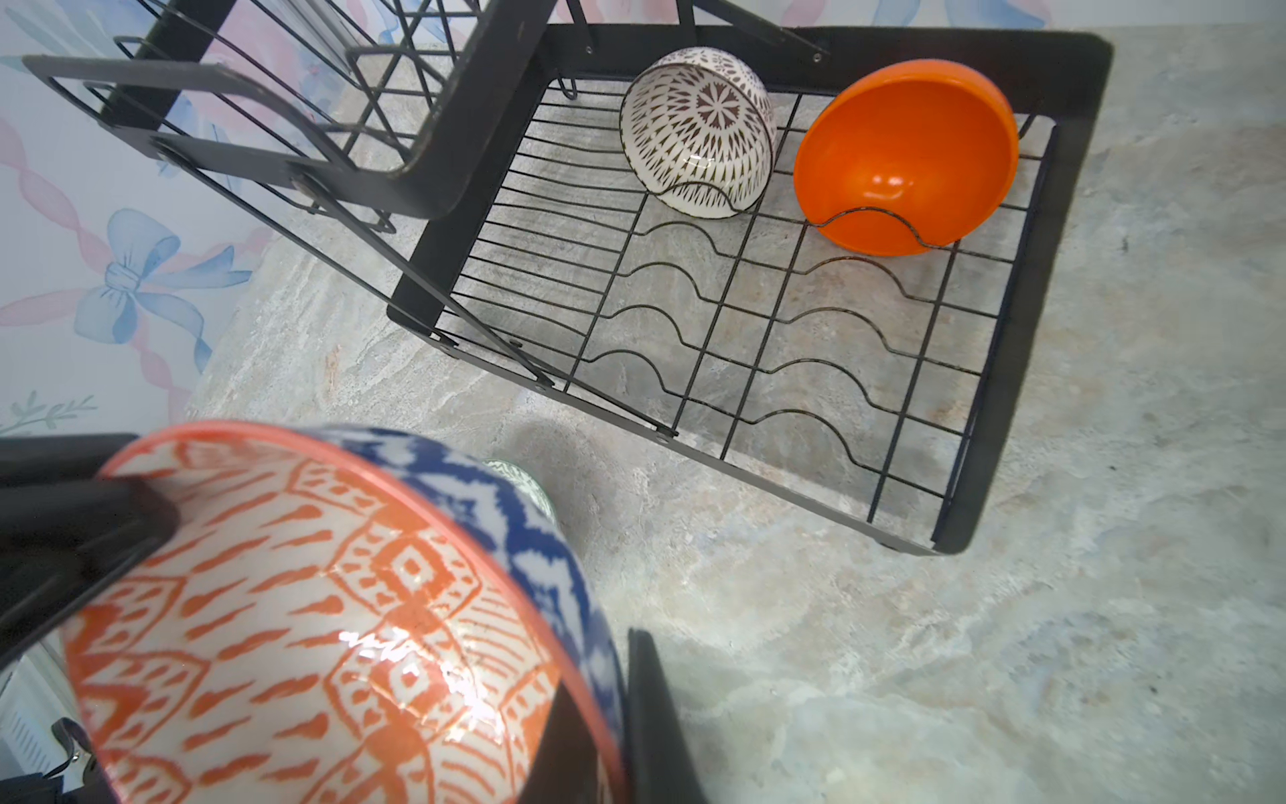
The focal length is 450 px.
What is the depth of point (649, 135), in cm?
34.1
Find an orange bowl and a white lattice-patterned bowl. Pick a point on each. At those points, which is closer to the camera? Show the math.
Orange bowl: pixel (905, 156), depth ≈ 27.5 cm
White lattice-patterned bowl: pixel (699, 132), depth ≈ 33.9 cm
Compare the depths: 27.5 < 33.9
Answer: orange bowl
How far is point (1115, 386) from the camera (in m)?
0.266
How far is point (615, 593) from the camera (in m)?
0.324
